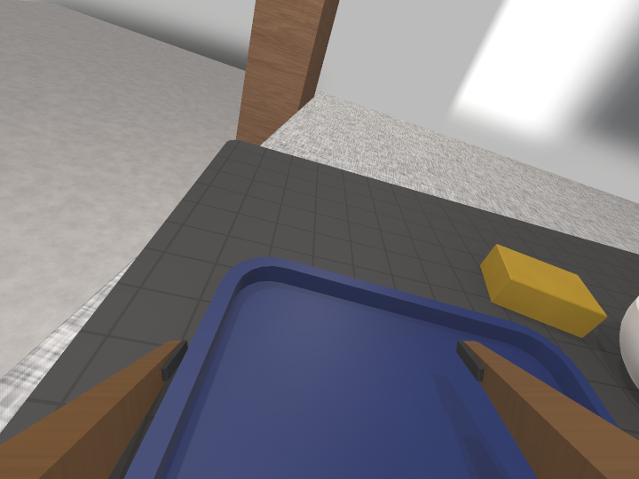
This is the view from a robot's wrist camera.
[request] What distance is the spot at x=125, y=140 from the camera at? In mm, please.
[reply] 1884 mm.
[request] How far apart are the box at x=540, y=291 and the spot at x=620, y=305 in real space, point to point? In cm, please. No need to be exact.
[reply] 14 cm.
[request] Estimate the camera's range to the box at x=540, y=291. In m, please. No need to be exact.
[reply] 0.22 m.
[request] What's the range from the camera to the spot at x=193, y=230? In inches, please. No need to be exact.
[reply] 8 in.
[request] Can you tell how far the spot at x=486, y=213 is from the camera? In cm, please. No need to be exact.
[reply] 38 cm.
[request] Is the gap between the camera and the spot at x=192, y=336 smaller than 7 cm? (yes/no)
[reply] No.
